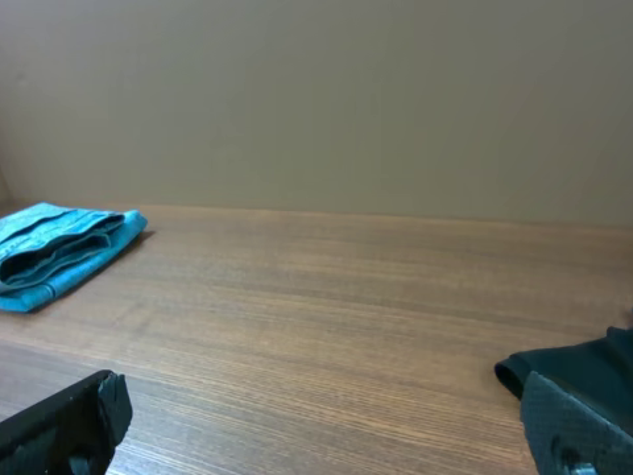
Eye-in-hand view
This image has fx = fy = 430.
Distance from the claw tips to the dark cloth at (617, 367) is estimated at 12.9 inches.
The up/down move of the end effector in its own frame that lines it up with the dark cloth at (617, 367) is 6.1 inches down.
